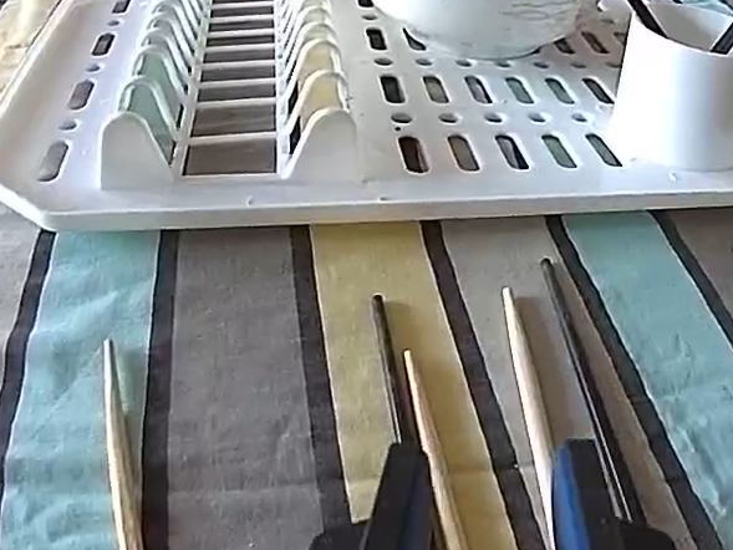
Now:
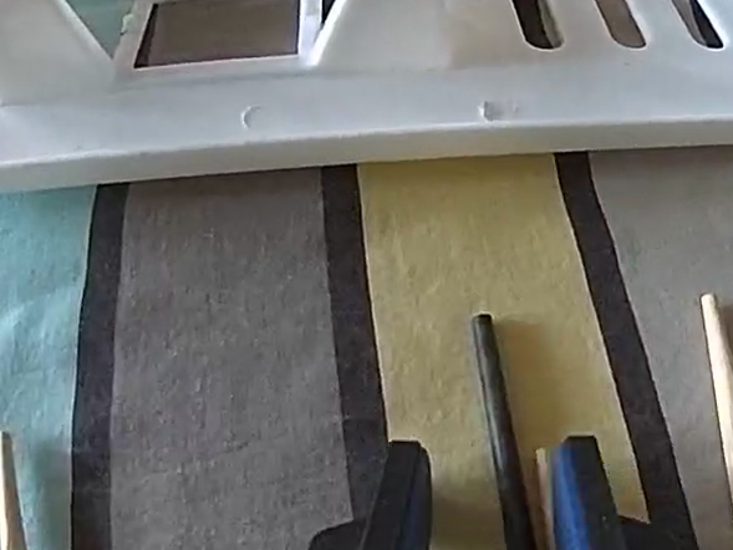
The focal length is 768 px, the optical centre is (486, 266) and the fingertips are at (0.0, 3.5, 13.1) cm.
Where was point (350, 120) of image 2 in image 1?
[306, 200]
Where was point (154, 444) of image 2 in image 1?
[197, 350]
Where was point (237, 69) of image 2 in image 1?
[241, 179]
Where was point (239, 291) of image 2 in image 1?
[245, 285]
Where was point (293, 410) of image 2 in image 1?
[274, 334]
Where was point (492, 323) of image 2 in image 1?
[382, 301]
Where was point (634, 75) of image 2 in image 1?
[470, 182]
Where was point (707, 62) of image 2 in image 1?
[516, 176]
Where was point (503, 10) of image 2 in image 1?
[394, 154]
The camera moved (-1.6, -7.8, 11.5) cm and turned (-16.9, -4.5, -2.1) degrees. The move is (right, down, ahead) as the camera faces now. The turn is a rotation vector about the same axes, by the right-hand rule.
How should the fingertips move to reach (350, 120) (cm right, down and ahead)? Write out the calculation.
Same point in image 1: (306, 200)
Lens distortion: small
Corrected for the turn = (306, 200) rotated by (16.9, 4.5, 2.1) degrees = (365, -44)
Shift in y = -44 − 120 = -164 px
Pixels from centre = -44 − 266 = -310 px
Depth = (focal length × move down − pixels from centre × move ahead) ÷ shift = (768 × (-7.8) − (-310) × 11.5) ÷ (-164) = (-5990.4 − (-3565)) ÷ (-164) = -2425.4 ÷ (-164) = 14.8 cm
Right of the camera = (x − centre x) × depth ÷ focal length = (350 − 486) × 14.8 ÷ 768 = -2.6 cm
Down from the camera = (y − centre y) × depth ÷ focal length = (120 − 266) × 14.8 ÷ 768 = -2.8 cm
From the fingertips = (right, down, depth) − fingertips = (-2.6, -2.8, 14.8) − (0.0, 3.5, 13.1) = (-2.6, -6.3, 1.7) cm
Is that point where the fingertips would close? no
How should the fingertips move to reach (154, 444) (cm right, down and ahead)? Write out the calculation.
Same point in image 1: (197, 350)
Lens distortion: large, but it mostly cancels out here
Corrected for the turn = (197, 350) rotated by (16.9, 4.5, 2.1) degrees = (262, 113)
Shift in y = 113 − 444 = -331 px
Pixels from centre = 113 − 266 = -153 px
Depth = (focal length × move down − pixels from centre × move ahead) ÷ shift = (768 × (-7.8) − (-153) × 11.5) ÷ (-331) = (-5990.4 − (-1759.5)) ÷ (-331) = -4230.9 ÷ (-331) = 12.8 cm
Right of the camera ≈ -6.0 cm
Down from the camera ≈ 3.2 cm
From the fingertips = (right, down, depth) − fingertips = (-6.0, 3.2, 12.8) − (0.0, 3.5, 13.1) = (-6.0, -0.3, -0.3) cm
Is that point where the fingertips would close? no
